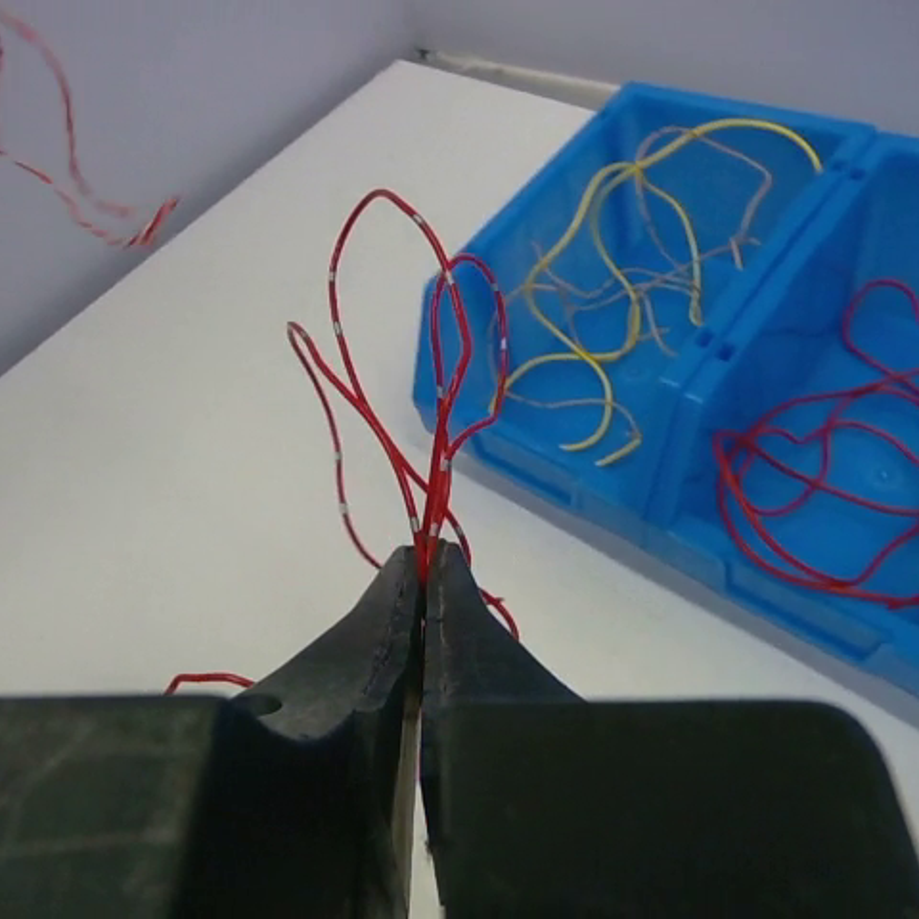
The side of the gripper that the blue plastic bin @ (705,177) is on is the right.
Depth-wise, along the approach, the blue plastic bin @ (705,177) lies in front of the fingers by 34.6 cm.
